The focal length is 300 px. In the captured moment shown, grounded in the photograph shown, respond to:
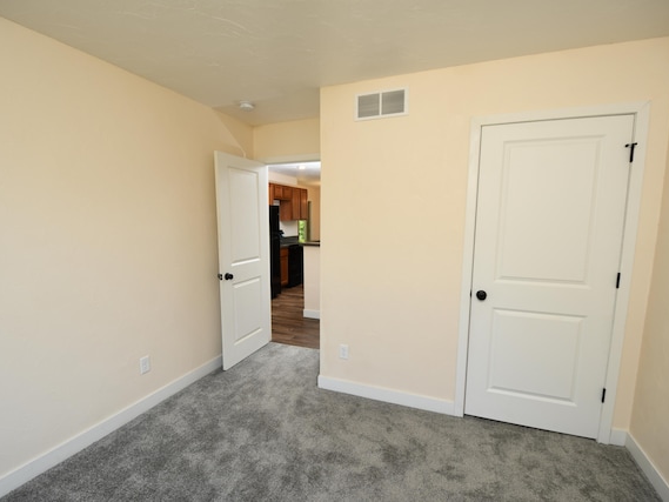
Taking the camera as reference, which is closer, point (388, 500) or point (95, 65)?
point (388, 500)

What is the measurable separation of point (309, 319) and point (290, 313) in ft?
1.29

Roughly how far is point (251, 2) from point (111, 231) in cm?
162

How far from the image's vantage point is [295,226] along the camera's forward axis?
7541 millimetres

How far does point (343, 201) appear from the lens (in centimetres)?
235

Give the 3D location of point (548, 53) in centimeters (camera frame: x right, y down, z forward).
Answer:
(128, -118, 180)

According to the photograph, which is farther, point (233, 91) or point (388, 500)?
point (233, 91)

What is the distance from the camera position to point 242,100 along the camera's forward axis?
8.32ft

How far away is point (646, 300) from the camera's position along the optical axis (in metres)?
1.77

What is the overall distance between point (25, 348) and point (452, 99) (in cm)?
291

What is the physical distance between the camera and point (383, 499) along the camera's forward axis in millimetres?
1528

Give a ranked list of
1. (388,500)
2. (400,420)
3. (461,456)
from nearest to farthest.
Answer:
1. (388,500)
2. (461,456)
3. (400,420)

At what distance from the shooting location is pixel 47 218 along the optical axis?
168 centimetres

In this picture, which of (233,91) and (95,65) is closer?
(95,65)

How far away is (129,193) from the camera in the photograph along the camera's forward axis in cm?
211

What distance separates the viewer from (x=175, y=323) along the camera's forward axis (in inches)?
98.6

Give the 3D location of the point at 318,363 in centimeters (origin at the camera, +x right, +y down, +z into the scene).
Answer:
(-16, 113, 301)

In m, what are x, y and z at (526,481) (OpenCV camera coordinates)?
(1.04, 1.25, 1.64)

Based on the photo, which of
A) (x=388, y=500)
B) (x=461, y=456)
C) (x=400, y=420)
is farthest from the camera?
(x=400, y=420)

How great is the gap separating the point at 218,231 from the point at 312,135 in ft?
4.33

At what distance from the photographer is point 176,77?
213cm

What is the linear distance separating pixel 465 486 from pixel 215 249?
2571mm

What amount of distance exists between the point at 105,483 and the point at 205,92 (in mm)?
2638
